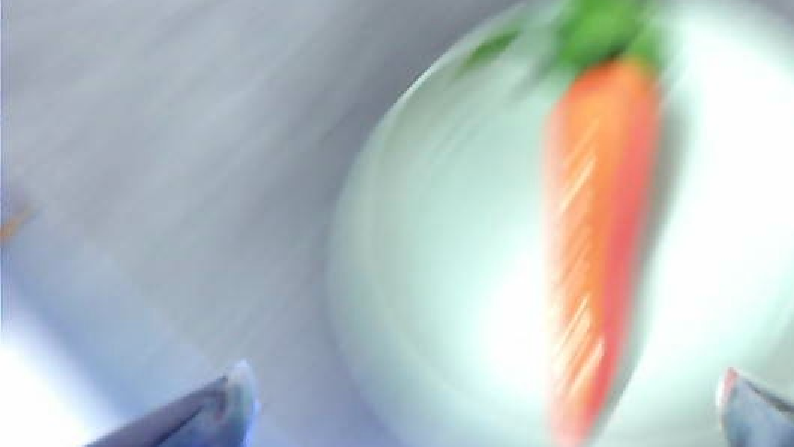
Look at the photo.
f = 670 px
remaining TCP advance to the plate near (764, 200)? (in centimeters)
The plate near (764, 200) is 12.9 cm ahead.
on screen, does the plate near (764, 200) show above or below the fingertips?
The plate near (764, 200) appears above the fingertips in the 2D image.
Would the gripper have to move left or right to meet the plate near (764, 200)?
That's right.
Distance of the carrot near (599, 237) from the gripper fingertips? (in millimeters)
About 117 mm straight-line.
